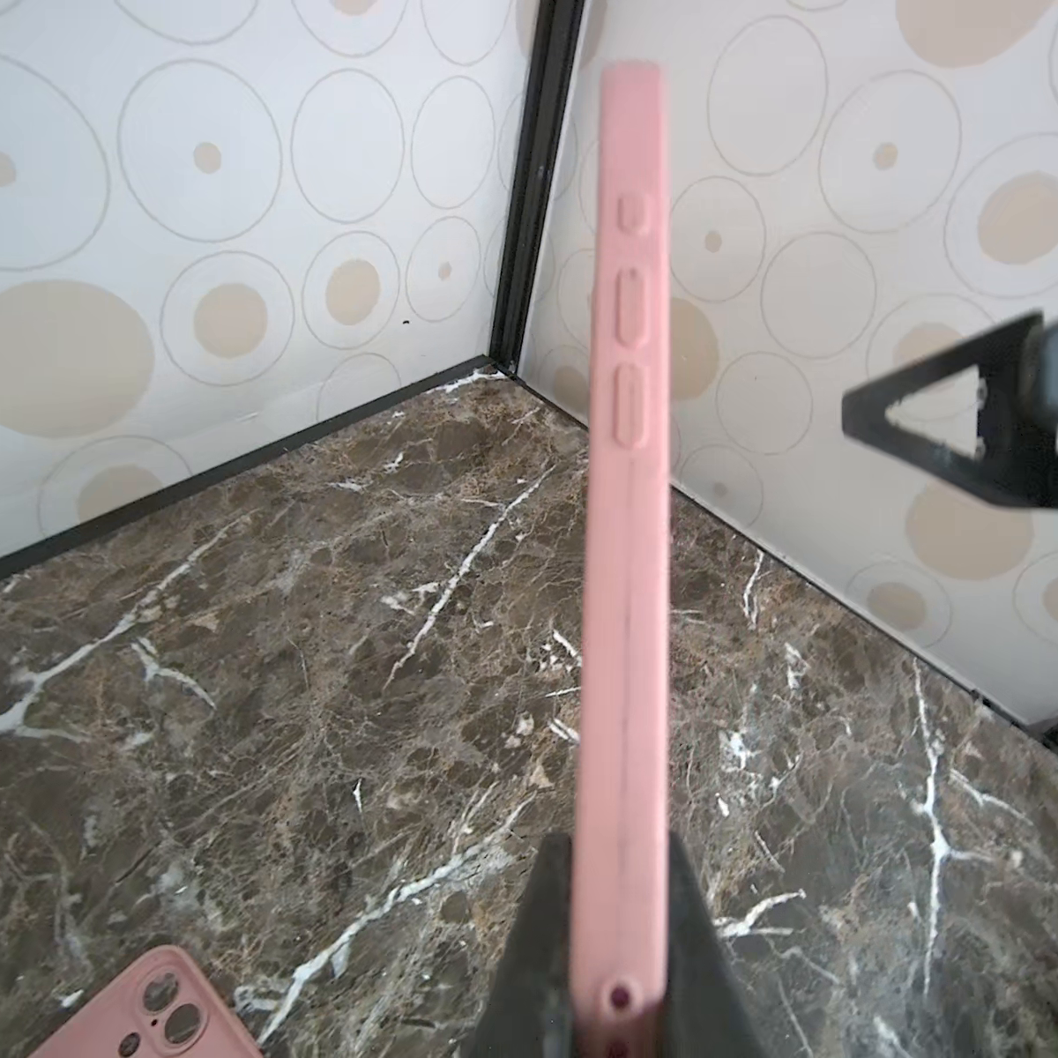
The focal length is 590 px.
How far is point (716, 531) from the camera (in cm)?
60.7
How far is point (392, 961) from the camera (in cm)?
30.6
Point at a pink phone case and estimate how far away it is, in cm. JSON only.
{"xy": [619, 887], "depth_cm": 6.4}
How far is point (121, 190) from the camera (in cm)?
36.8
